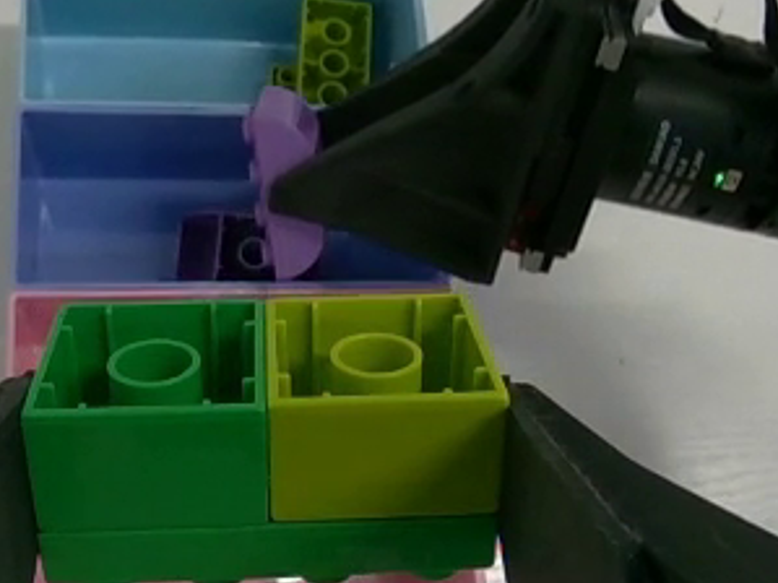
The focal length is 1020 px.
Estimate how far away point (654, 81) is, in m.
0.305
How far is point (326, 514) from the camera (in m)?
0.137
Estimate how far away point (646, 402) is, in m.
0.476
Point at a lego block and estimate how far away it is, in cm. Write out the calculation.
Position in the image: (386, 389)
Edges: (268, 410), (509, 403)
Size in the image = √((509 - 268)² + (410 - 403)²) = 241 px
Physical size ≈ 3.1 cm
Depth = focal length · physical size / size in the image = 1020 · 3.1 / 241 = 13.1 cm
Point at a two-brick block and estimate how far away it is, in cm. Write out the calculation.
Position in the image: (188, 422)
Edges: (27, 445), (503, 433)
Size in the image = √((503 - 27)² + (445 - 433)²) = 476 px
Physical size ≈ 6.2 cm
Depth = focal length · physical size / size in the image = 1020 · 6.2 / 476 = 13.3 cm
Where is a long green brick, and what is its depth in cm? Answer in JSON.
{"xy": [430, 545], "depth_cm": 14.1}
